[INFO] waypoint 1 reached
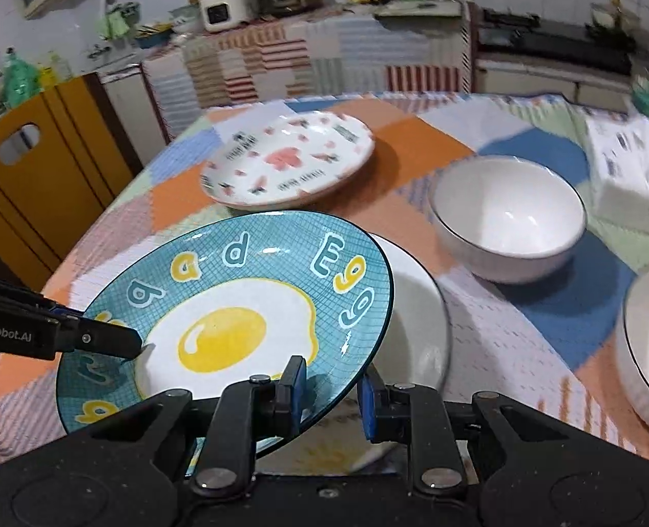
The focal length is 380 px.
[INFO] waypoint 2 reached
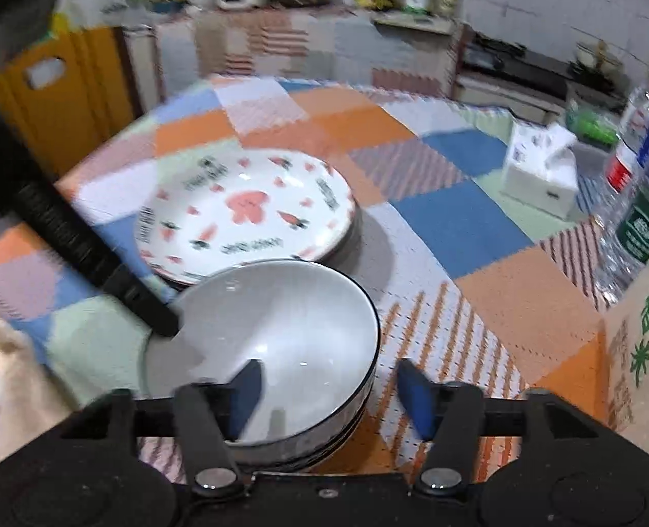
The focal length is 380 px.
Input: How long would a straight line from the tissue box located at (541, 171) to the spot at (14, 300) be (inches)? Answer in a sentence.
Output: My estimate is 24.0 inches.
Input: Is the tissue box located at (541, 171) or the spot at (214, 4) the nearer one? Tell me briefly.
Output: Should be the tissue box located at (541, 171).
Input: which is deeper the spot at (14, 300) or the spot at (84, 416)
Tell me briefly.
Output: The spot at (14, 300).
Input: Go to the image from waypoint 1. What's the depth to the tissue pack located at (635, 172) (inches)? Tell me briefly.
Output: About 10.0 inches from the camera.
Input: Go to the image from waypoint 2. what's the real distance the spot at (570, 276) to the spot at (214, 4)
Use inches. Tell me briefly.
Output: About 75.0 inches, straight-line.
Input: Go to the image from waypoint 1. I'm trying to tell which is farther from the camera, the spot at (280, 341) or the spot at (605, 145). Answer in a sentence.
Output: The spot at (605, 145) is more distant.
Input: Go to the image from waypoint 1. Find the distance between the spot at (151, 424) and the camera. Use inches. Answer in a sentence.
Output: The camera is 2.8 inches from the spot at (151, 424).
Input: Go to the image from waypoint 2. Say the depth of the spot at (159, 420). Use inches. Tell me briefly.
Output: 3.2 inches from the camera.
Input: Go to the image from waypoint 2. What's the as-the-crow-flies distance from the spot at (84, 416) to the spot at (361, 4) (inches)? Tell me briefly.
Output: Somewhere around 71.0 inches.
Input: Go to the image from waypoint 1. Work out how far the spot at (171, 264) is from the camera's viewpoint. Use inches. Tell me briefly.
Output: Maybe 9.2 inches.
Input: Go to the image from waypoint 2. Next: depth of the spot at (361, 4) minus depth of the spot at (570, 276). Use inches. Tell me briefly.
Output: Looks like 42.6 inches.
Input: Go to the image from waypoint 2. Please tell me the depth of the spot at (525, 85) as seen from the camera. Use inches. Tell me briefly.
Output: About 45.2 inches.
